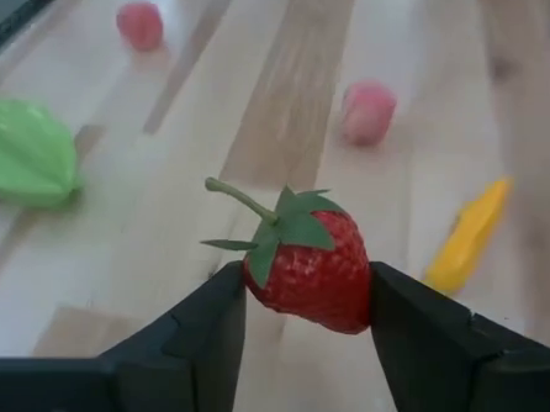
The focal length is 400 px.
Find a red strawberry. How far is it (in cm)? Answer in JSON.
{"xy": [307, 267], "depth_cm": 9.3}
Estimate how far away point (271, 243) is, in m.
0.10
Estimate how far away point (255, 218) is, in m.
0.18
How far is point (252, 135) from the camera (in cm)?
21.2
